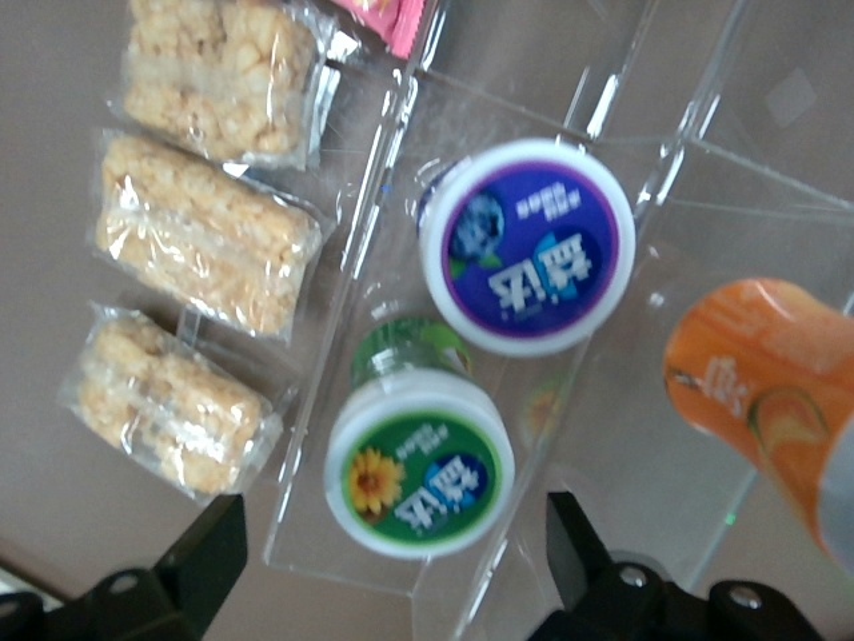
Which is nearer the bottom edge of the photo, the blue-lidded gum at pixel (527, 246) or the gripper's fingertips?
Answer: the gripper's fingertips
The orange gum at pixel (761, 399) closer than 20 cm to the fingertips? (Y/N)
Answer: Y
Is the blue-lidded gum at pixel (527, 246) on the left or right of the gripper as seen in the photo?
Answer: right
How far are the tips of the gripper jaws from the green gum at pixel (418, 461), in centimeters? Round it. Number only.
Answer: 2
